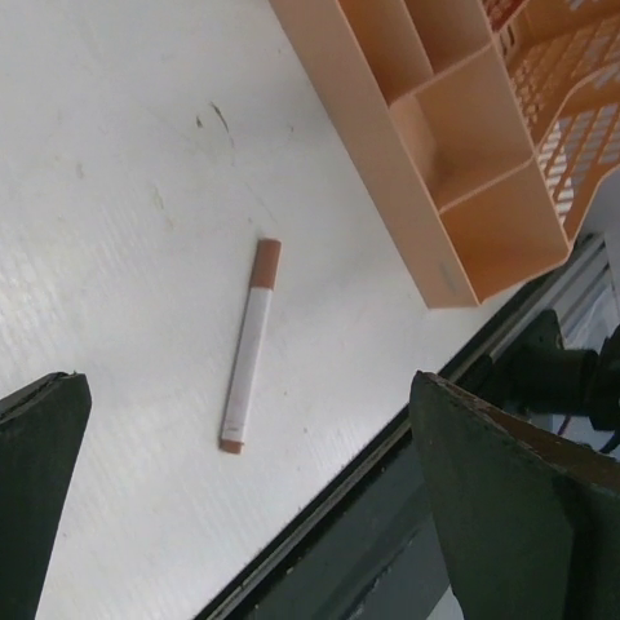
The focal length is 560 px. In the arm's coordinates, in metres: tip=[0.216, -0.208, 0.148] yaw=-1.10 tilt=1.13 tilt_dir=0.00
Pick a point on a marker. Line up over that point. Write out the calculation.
Marker: at (264, 277)
Spot straight below the gripper: (45, 371)
Gap right in the picture ~ 0.122 m
Gap up in the picture ~ 0.051 m
Picture right, in the arm's axes = (cos(yaw), sin(yaw)) = (cos(-1.10), sin(-1.10)) = (0.454, -0.891)
Picture up, in the arm's axes = (-sin(yaw), cos(yaw)) = (0.891, 0.454)
Move = gap right * picture right + gap up * picture up = 0.122 * (0.454, -0.891) + 0.051 * (0.891, 0.454) = (0.101, -0.086) m
Target = tip + move = (0.216, -0.208) + (0.101, -0.086) = (0.317, -0.294) m
Distance to move = sqrt(0.101**2 + (-0.086)**2) = 0.133 m
Lined up already (within 0.02 m)? 0.133 >= 0.02, so no
